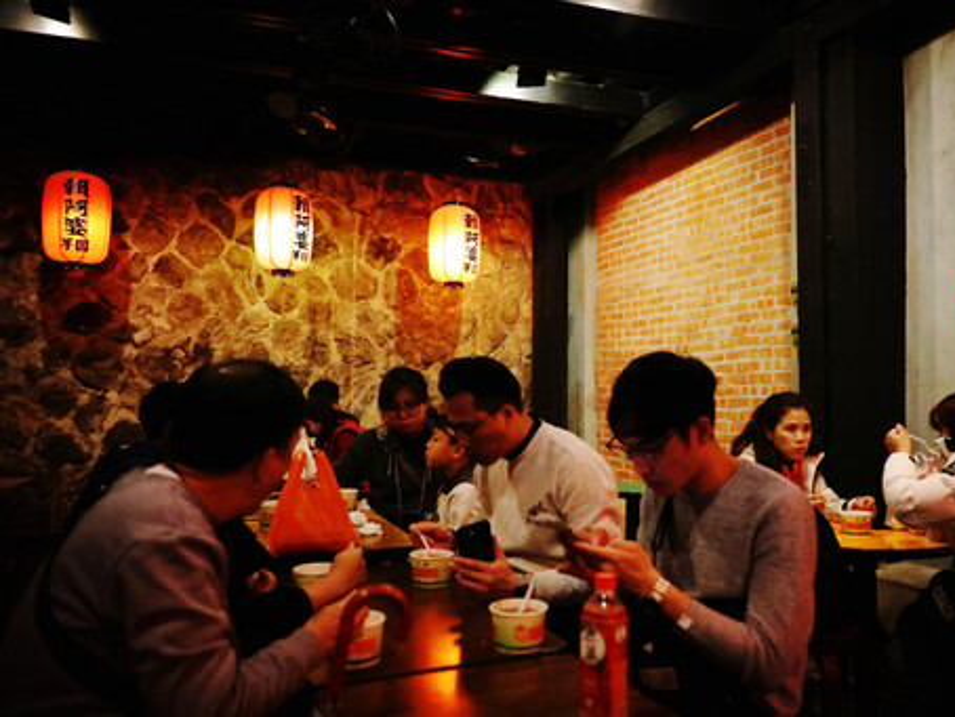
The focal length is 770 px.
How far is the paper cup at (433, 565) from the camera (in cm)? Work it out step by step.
Endpoints: (409, 568), (451, 568)
Real size ≈ 15.0 cm
Size in the image = 451 − 409 = 42 px
Depth = focal length × real size / size in the image = 770 × 15.0 / 42 = 275.0 cm
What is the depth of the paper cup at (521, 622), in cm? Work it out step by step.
Endpoints: (488, 609), (548, 609)
Real size ≈ 15.6 cm
Size in the image = 548 − 488 = 60 px
Depth = focal length × real size / size in the image = 770 × 15.6 / 60 = 200.2 cm
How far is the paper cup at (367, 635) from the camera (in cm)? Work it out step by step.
Endpoints: (372, 609), (362, 668)
Real size ≈ 15.1 cm
Size in the image = √((372 − 362)² + (668 − 609)²) = 60 px
Depth = focal length × real size / size in the image = 770 × 15.1 / 60 = 193.8 cm
